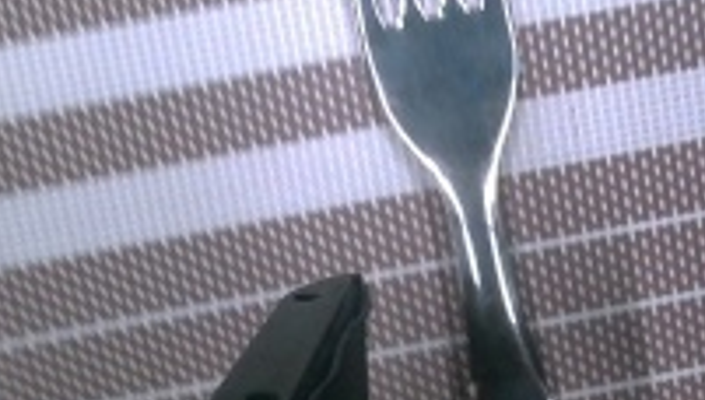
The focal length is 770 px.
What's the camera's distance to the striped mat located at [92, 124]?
roughly 13.0 centimeters

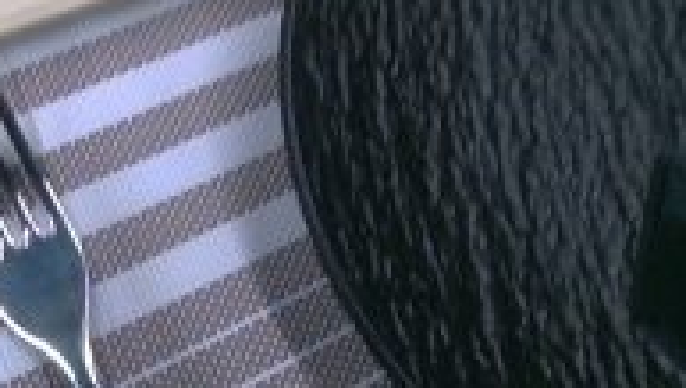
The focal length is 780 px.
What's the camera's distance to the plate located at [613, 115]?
roughly 21.9 centimeters

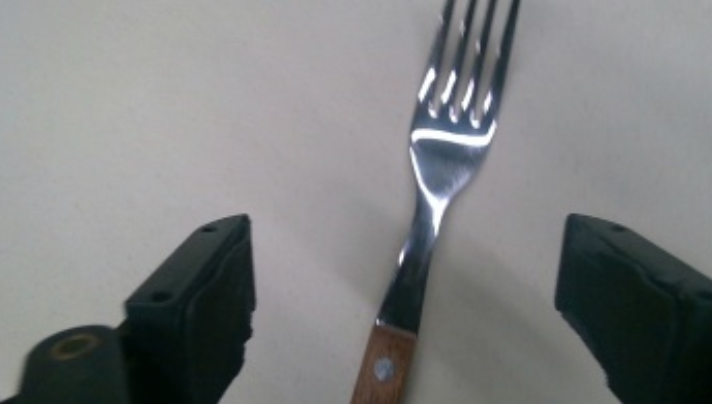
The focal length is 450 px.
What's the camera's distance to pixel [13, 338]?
roughly 16.5 centimeters

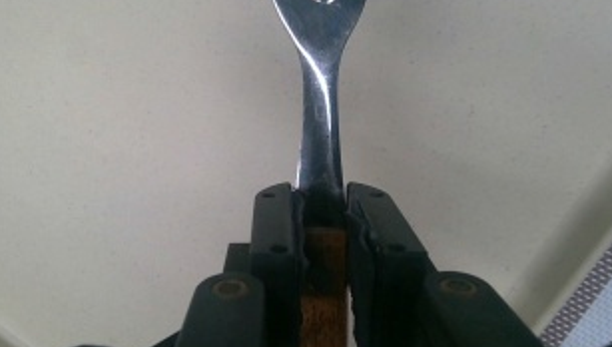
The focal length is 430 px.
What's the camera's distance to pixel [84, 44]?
roughly 16.5 centimeters

